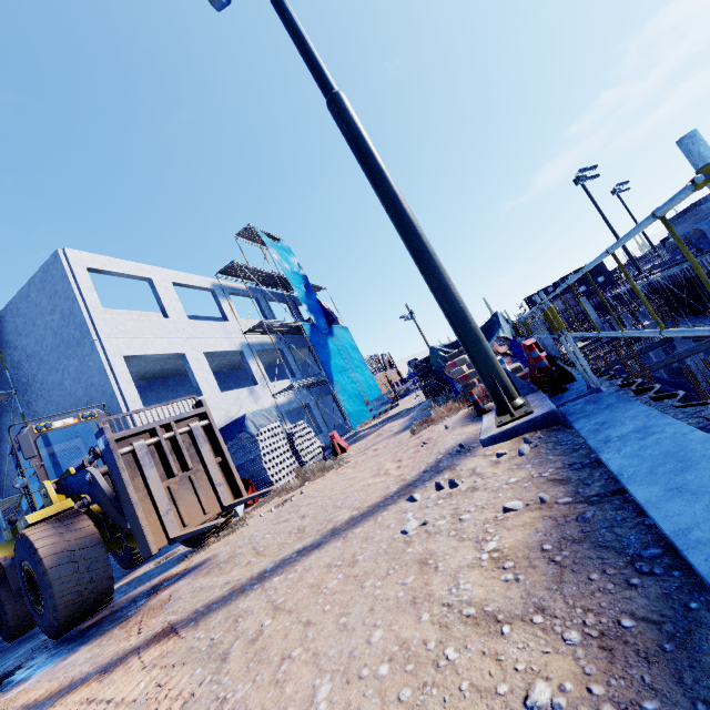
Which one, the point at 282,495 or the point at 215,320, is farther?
the point at 215,320

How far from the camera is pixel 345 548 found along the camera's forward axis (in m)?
3.59

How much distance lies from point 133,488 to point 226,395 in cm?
1170

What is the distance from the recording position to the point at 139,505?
545 cm

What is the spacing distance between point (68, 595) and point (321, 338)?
20264mm

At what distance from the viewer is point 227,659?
2.60 meters

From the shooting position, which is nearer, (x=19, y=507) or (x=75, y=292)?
(x=19, y=507)

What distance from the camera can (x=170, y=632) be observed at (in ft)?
12.1

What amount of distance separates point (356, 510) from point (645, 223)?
4.35 metres

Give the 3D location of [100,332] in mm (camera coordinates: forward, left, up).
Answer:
(13242, 9497, 848)

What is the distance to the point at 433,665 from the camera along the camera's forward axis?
165 centimetres

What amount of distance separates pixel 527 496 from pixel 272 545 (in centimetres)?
433

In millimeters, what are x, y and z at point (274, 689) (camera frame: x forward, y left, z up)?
(2014, 456, -1897)

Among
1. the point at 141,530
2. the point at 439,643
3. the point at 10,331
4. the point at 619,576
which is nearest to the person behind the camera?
the point at 619,576

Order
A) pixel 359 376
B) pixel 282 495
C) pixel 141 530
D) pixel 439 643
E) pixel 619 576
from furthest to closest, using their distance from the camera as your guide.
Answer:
pixel 359 376 → pixel 282 495 → pixel 141 530 → pixel 439 643 → pixel 619 576

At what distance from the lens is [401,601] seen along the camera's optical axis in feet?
7.29

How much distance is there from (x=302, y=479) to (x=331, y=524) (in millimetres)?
6211

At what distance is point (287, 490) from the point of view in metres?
10.1

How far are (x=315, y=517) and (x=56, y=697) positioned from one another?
11.2ft

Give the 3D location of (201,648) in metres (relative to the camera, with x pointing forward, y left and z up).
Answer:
(3.00, 1.30, -2.48)

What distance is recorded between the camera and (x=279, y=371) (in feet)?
96.5

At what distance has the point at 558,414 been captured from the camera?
4.15m

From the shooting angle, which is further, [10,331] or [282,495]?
[10,331]
